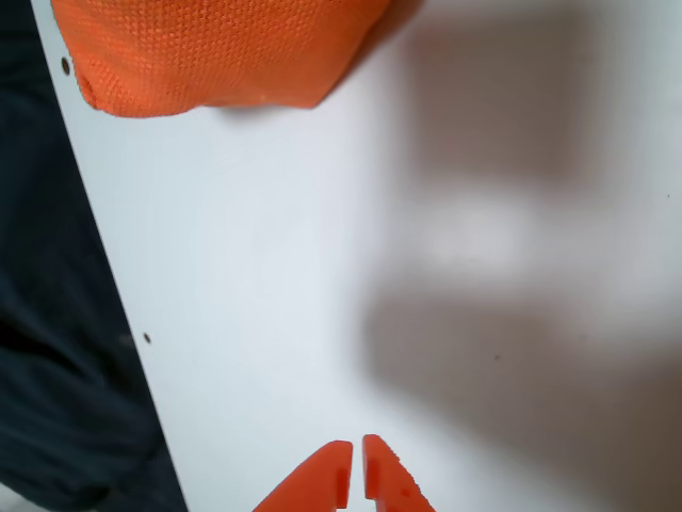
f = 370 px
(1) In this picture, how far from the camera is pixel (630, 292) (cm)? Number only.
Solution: 6.2
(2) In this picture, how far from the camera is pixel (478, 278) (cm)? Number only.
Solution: 7.5
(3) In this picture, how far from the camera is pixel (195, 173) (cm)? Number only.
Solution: 11.4
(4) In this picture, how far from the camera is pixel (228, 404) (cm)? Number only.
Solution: 16.2
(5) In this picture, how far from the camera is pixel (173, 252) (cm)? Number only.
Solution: 14.0
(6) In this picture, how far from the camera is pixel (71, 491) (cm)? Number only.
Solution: 30.9
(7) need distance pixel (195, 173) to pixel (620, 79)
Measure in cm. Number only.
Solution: 10.4
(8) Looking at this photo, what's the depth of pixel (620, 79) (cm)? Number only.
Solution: 5.2
